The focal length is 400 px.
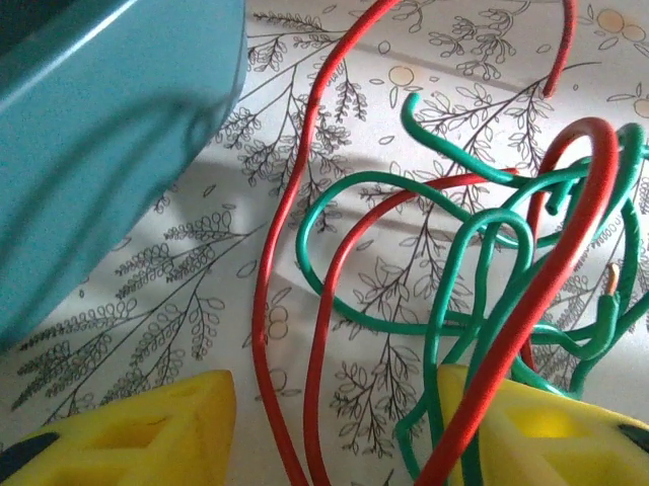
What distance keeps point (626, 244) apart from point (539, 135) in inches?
1.76

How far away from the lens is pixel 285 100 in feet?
0.429

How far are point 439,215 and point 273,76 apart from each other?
7.3 centimetres

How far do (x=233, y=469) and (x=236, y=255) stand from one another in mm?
54

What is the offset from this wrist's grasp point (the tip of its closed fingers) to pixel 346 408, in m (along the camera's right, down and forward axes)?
(0.003, 0.007, 0.006)

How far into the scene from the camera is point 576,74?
145 millimetres

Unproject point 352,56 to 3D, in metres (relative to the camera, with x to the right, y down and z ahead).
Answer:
(0.009, -0.067, 0.139)

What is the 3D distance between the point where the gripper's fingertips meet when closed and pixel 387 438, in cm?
2.0

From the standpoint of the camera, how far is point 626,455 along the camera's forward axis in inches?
2.20

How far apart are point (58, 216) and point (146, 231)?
3.8 cm

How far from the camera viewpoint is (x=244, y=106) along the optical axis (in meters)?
0.129

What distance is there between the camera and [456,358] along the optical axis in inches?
4.04

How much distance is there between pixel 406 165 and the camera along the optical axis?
0.412ft

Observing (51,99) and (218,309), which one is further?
(218,309)

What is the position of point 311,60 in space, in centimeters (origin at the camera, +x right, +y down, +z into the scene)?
(-0.6, -6.4, 13.7)

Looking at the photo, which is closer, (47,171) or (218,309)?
(47,171)

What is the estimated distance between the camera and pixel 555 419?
7.0 centimetres

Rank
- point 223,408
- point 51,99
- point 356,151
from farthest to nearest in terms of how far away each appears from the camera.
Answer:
point 356,151
point 223,408
point 51,99

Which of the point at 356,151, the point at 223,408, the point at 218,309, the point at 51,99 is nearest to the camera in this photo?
the point at 51,99

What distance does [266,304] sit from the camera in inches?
4.21

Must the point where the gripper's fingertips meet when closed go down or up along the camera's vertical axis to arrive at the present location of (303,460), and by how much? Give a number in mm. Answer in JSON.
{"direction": "down", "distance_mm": 18}

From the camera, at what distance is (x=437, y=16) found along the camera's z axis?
0.149 metres

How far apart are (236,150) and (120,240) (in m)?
0.043

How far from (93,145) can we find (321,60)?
0.303 ft

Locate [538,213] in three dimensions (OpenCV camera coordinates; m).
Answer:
(0.060, -0.009, 0.111)

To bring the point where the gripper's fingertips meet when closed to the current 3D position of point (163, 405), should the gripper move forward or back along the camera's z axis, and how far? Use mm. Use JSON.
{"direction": "back", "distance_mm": 20}

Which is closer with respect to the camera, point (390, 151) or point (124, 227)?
point (124, 227)
